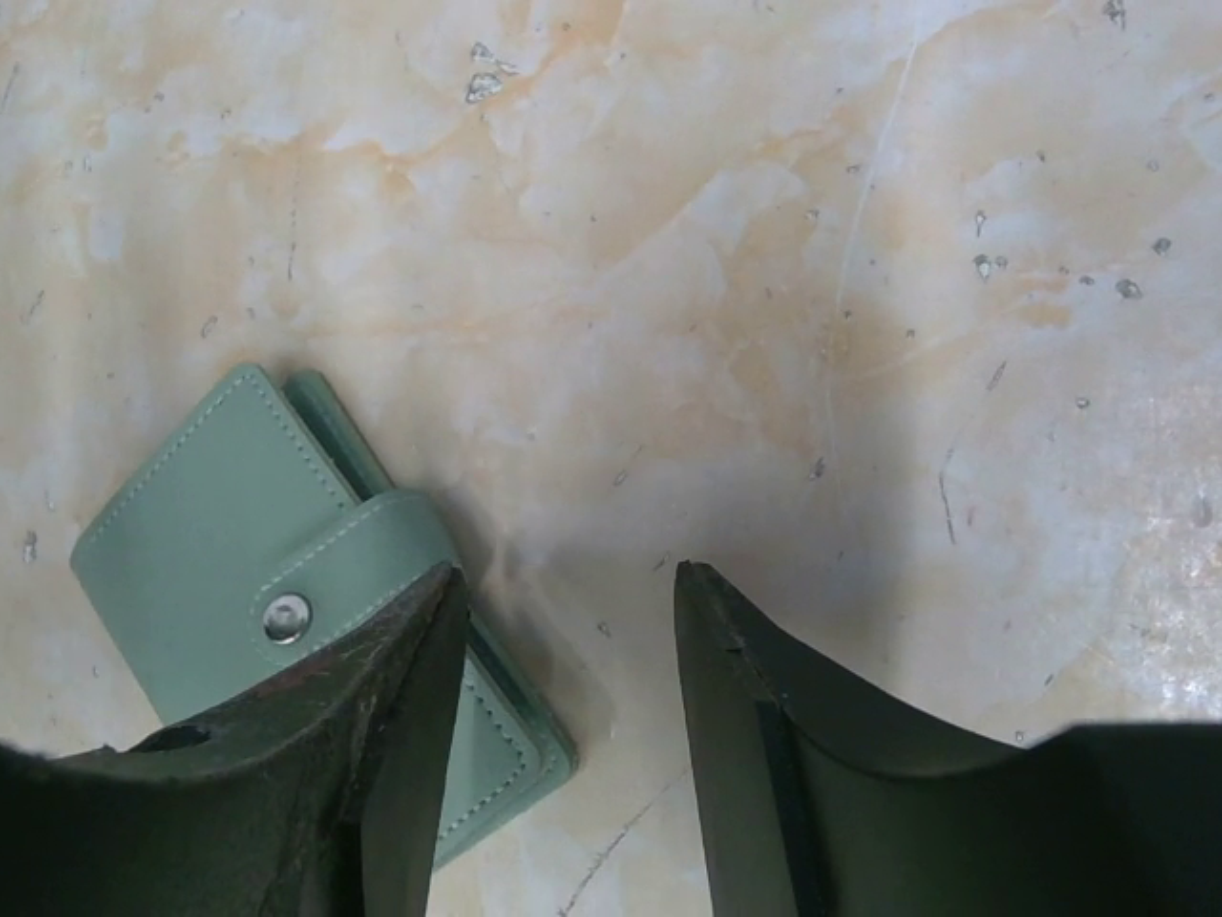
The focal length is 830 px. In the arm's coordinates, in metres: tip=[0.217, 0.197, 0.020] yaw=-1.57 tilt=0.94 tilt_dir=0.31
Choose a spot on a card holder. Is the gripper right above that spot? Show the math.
Card holder: pixel (245, 554)
Going straight down, the gripper lands at: (599, 570)
Gap right in the picture ≈ -0.070 m
Gap up in the picture ≈ 0.002 m
Picture right, in the arm's axes = (cos(yaw), sin(yaw)) = (cos(-1.57), sin(-1.57)) = (0.001, -1.000)
Picture up, in the arm's axes = (-sin(yaw), cos(yaw)) = (1.000, 0.001)
Move = gap right × picture right + gap up × picture up = -0.070 × (0.001, -1.000) + 0.002 × (1.000, 0.001) = (0.002, 0.070) m
Target = tip + move = (0.217, 0.197) + (0.002, 0.070) = (0.219, 0.267) m
Distance to move = √(0.002² + 0.070²) = 0.070 m
Lined up (within 0.02 m)? 0.070 ≥ 0.02, so no
